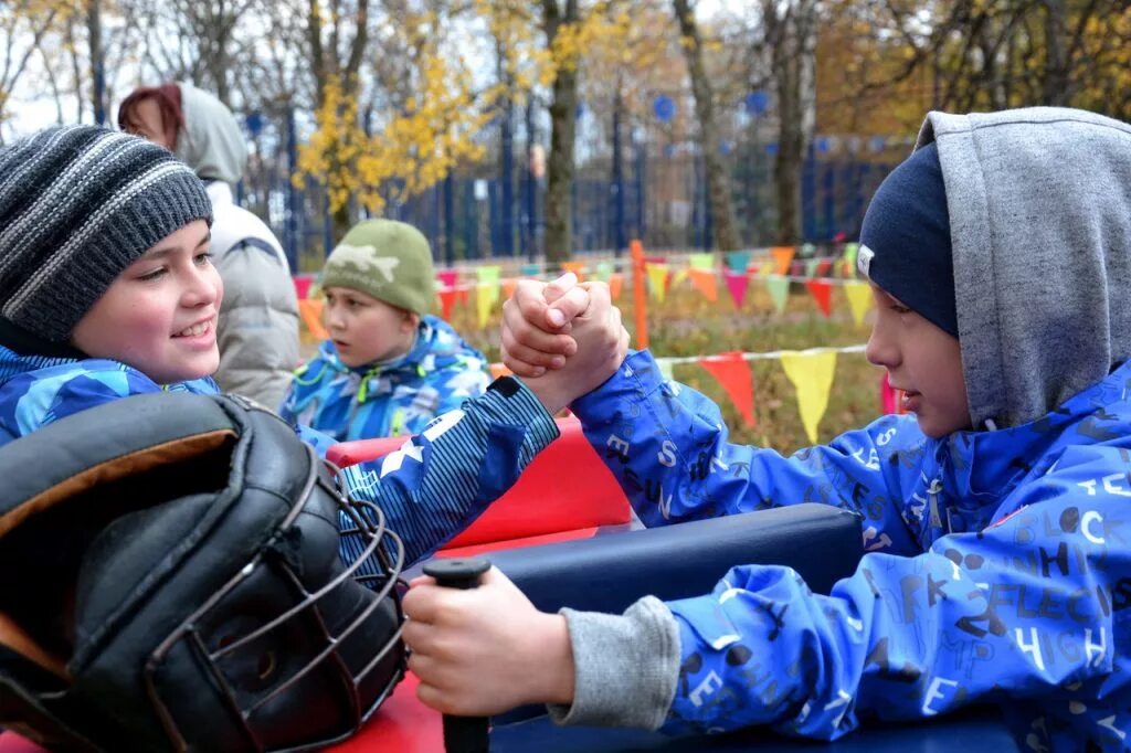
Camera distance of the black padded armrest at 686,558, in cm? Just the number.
125.2

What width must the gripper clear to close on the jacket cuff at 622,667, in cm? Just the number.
9.3

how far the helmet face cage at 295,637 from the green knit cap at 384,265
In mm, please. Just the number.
1334

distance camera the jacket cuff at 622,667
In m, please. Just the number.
1.121

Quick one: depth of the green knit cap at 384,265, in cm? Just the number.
241.0

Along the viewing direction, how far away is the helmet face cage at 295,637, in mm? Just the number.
1121

